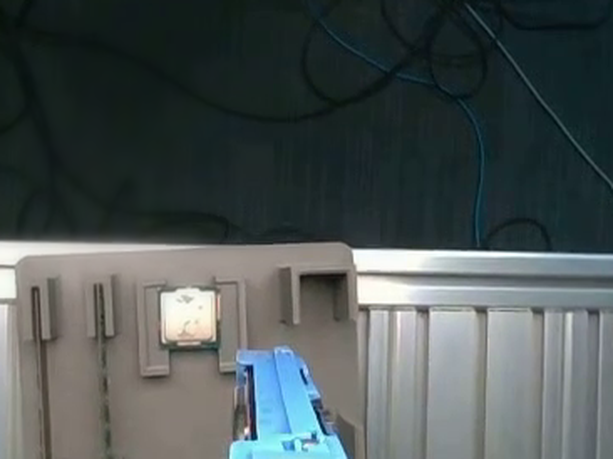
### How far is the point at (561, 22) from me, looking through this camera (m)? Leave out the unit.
1.30

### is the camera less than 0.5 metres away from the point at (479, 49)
No

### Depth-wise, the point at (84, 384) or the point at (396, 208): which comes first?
point at (84, 384)

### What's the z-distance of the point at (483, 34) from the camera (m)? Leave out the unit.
1.28

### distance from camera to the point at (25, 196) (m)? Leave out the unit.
1.14

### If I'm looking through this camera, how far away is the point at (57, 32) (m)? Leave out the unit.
1.17

